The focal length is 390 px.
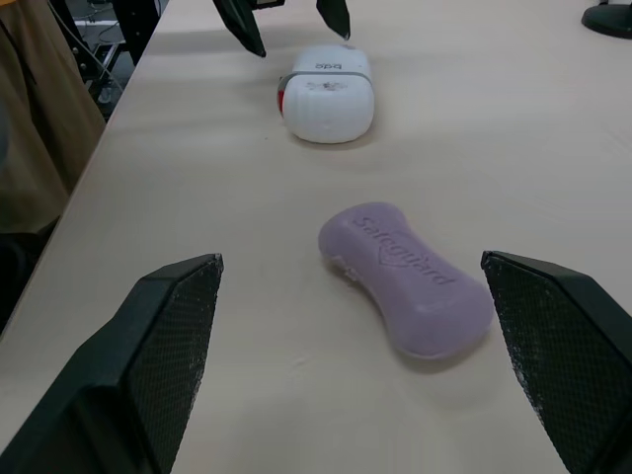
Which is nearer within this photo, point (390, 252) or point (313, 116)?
point (390, 252)

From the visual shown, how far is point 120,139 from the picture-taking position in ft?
1.019

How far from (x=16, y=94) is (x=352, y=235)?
0.720 meters

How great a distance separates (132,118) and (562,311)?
1.167 feet

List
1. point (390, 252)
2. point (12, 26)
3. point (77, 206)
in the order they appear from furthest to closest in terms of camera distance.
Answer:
point (12, 26)
point (77, 206)
point (390, 252)

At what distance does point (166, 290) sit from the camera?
7.0cm

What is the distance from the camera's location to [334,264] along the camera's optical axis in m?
0.194

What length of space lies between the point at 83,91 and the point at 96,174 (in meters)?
0.644

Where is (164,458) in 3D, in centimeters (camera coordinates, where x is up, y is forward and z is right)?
(-3.8, 6.6, -2.7)

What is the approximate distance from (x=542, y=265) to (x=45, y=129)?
35.08 inches

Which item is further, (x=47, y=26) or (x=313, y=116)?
(x=47, y=26)

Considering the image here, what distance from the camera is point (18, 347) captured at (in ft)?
0.548

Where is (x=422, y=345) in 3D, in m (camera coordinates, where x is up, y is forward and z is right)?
(-0.043, 0.151, 0.040)

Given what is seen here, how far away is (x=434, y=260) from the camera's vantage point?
17.3 cm

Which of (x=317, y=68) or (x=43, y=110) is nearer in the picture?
(x=317, y=68)

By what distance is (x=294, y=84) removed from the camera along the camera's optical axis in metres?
0.279

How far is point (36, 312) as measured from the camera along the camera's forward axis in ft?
0.600

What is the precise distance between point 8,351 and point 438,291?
18.8cm

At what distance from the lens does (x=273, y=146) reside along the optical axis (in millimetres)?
293

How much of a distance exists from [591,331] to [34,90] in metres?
0.874

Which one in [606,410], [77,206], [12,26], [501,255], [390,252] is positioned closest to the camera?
[606,410]

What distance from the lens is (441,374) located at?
0.151 metres

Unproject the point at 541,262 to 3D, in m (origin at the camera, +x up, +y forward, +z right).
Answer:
(-0.006, 0.086, 0.050)
